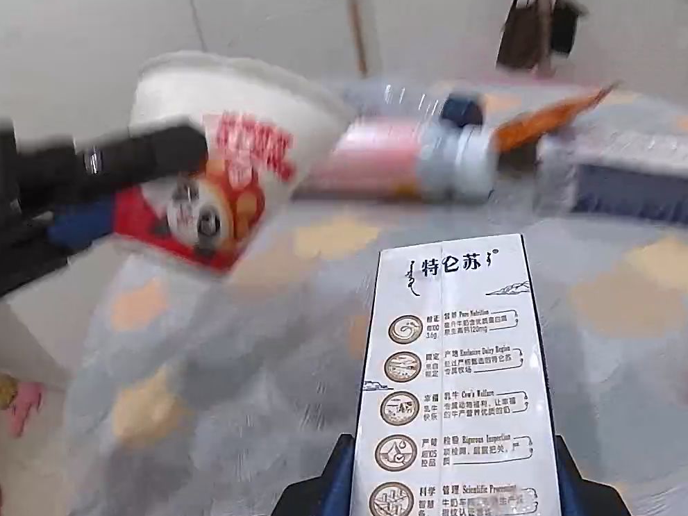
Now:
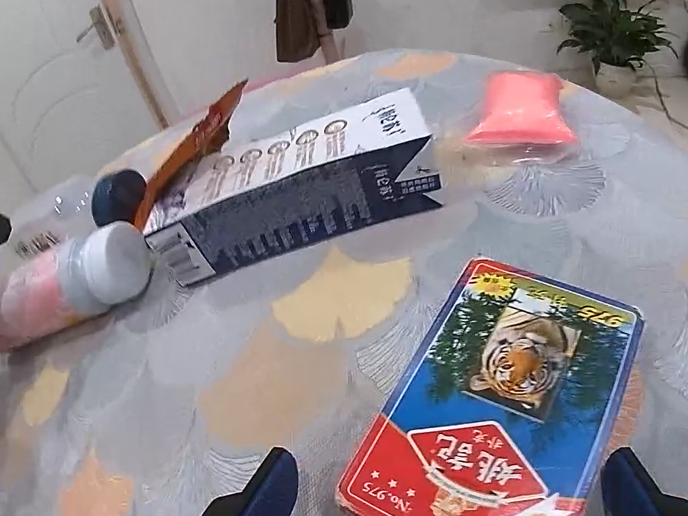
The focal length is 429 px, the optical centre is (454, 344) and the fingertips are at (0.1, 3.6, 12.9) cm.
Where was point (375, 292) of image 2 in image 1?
out of view
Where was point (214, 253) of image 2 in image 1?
[583, 197]
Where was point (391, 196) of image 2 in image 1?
out of view
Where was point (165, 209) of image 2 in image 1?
[553, 147]
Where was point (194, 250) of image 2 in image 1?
[569, 187]
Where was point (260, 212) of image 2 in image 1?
[635, 184]
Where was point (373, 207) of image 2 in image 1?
out of view
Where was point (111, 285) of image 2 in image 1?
[481, 180]
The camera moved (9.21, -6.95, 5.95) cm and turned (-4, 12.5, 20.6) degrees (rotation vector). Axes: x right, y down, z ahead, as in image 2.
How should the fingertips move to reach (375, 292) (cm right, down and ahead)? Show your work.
In image 1: out of view, so can't triangulate
Depth by eye ≈ 15.6 cm
Right of the camera = (x − centre x) × depth ÷ focal length = (375 − 454) × 15.6 ÷ 429 = -2.9 cm
Down from the camera = (y − centre y) × depth ÷ focal length = (292 − 344) × 15.6 ÷ 429 = -1.9 cm
From the fingertips = (right, down, depth) − fingertips = (-2.9, -1.9, 15.6) − (0.1, 3.6, 12.9) = (-3.0, -5.5, 2.7) cm
Is that point where the fingertips would close? no
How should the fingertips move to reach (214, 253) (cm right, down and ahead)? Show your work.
In image 1: (583, 197)
Lens distortion: too large to triangulate
Depth by eye ≈ 16.2 cm
Right of the camera ≈ -10.4 cm
Down from the camera ≈ -3.9 cm
From the fingertips = (right, down, depth) − fingertips = (-10.4, -3.9, 16.2) − (0.1, 3.6, 12.9) = (-10.5, -7.5, 3.3) cm
Is that point where the fingertips would close? no
